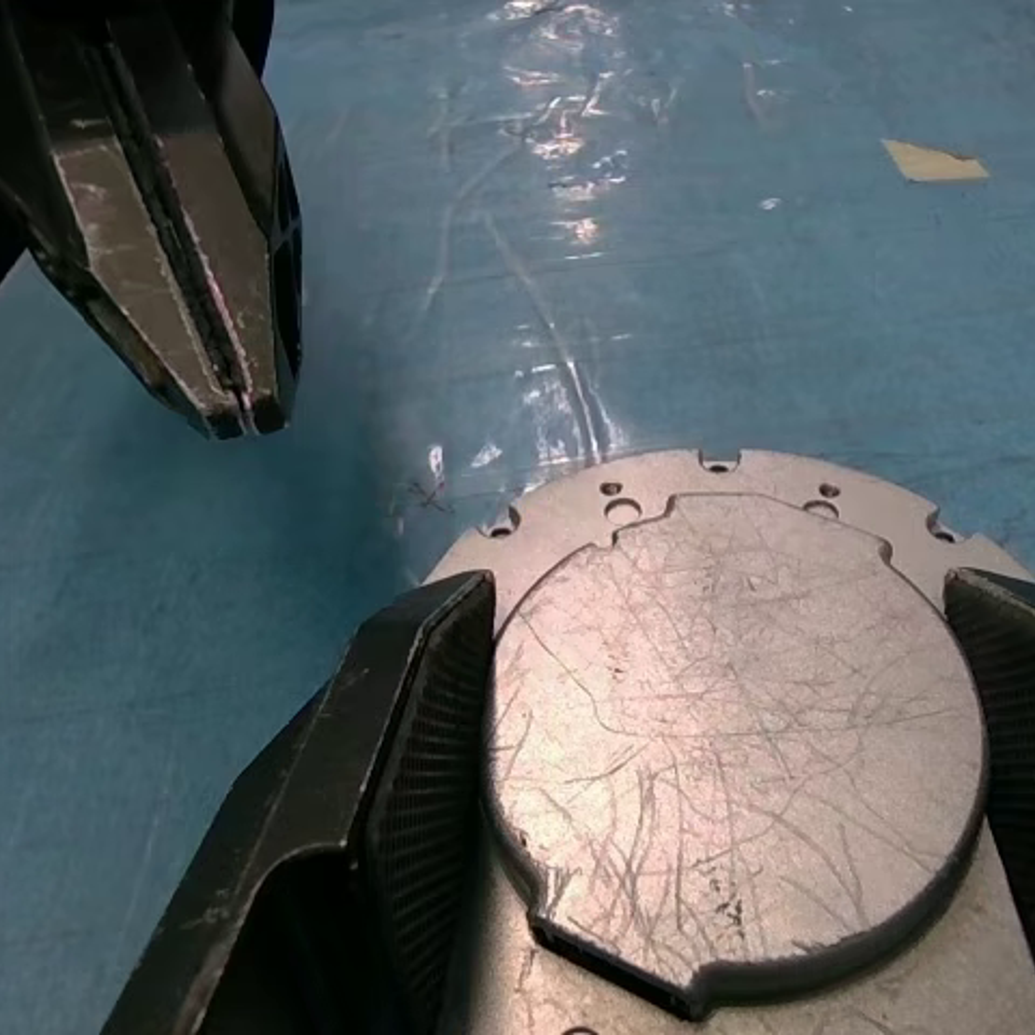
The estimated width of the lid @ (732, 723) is 5.1 cm.
